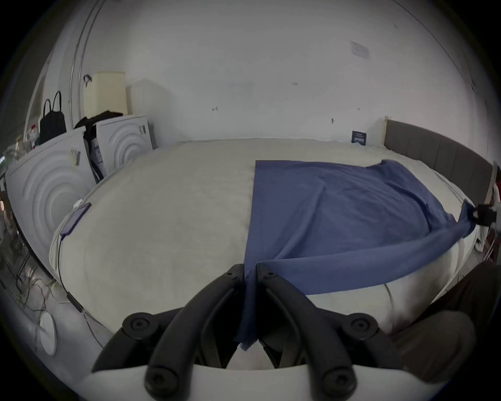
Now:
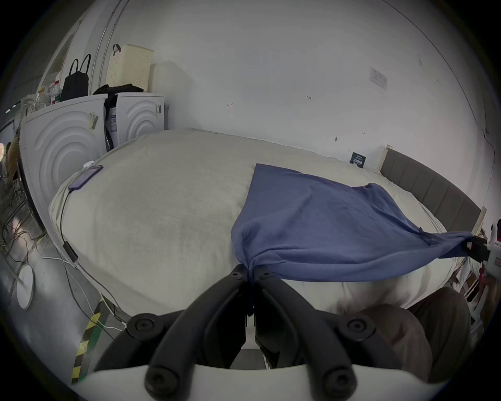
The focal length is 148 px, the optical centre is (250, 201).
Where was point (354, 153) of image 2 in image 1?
[353, 132]
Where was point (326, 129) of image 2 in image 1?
[320, 112]
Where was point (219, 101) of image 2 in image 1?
[202, 107]
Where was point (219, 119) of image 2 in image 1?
[206, 126]
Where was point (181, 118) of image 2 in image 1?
[168, 134]
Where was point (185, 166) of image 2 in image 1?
[172, 186]
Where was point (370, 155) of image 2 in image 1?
[370, 130]
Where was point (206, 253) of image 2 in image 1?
hidden
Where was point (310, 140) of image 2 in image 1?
[306, 127]
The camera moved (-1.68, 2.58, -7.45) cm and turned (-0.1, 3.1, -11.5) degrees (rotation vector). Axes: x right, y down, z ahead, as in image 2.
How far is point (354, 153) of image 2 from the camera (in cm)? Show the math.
Same point in image 1: (353, 132)
Lens distortion: too large to triangulate
Estimated depth ≈ 118.0 cm
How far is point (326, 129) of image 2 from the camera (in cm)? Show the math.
Same point in image 1: (320, 112)
Lens distortion: too large to triangulate
Estimated depth ≈ 111.6 cm
